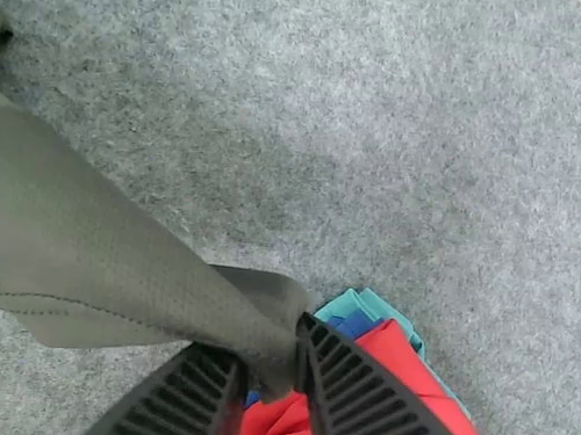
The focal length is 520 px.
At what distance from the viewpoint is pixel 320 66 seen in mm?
299

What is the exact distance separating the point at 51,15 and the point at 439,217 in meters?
0.239

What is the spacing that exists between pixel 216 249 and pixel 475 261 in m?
0.172

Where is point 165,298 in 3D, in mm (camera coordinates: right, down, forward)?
(-25, 16, 105)

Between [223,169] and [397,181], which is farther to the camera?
[397,181]

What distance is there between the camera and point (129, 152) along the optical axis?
271mm

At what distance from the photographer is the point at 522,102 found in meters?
0.344

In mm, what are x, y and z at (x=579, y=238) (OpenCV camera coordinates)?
(208, 15, 368)

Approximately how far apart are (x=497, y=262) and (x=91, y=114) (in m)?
0.264

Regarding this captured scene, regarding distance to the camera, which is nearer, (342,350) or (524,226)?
(342,350)

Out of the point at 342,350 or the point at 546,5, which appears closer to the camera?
the point at 342,350

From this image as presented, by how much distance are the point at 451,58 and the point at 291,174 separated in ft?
0.419

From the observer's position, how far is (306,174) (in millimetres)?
300

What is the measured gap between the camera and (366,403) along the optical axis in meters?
0.096

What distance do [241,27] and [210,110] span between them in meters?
0.047

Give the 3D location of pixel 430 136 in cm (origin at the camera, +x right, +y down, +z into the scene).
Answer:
(8.7, -5.1, 32.4)

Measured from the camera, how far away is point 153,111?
27.3 centimetres

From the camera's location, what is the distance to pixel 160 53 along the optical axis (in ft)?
0.896

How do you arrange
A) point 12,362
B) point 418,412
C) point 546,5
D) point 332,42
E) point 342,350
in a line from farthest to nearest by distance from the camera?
point 546,5
point 332,42
point 12,362
point 342,350
point 418,412

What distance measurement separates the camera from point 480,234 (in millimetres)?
341

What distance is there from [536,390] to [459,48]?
9.59 inches

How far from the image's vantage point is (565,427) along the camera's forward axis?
14.79 inches

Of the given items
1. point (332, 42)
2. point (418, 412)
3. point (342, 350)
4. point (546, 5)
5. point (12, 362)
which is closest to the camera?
point (418, 412)
